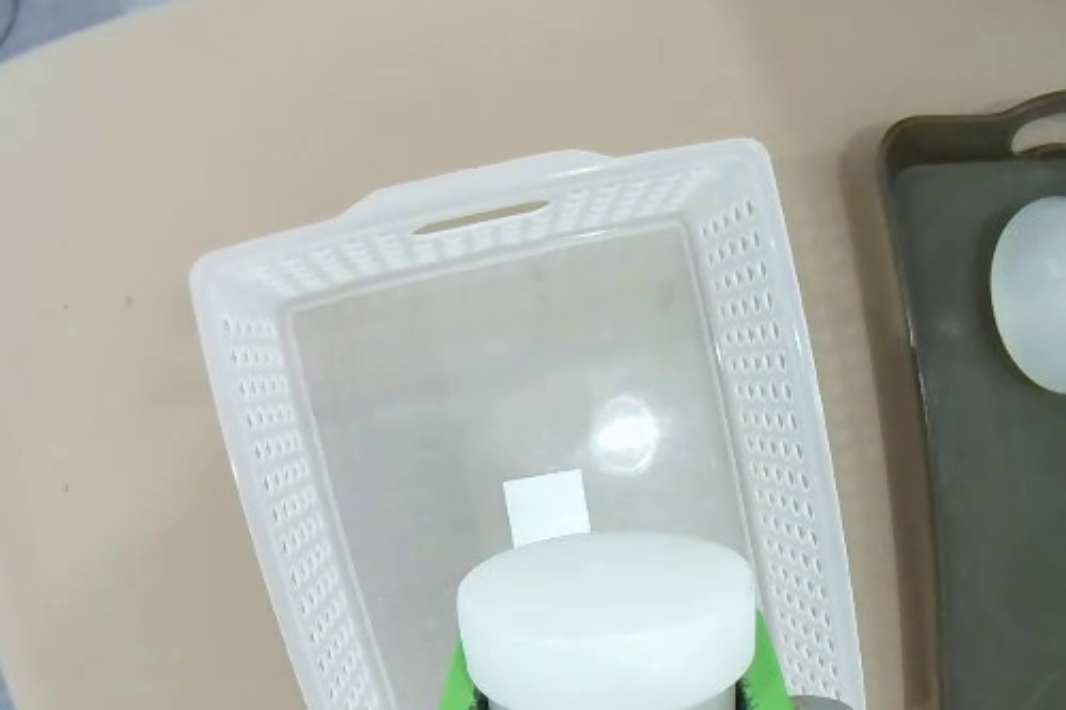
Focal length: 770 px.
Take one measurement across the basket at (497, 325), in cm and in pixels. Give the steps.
True size ≈ 21.0 cm
Edges: (248, 516), (821, 417)
Size in pixels = √((821 - 248)² + (516 - 417)²) = 581 px
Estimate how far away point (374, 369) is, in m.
0.323
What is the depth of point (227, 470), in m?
0.320
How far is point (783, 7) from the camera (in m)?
0.337
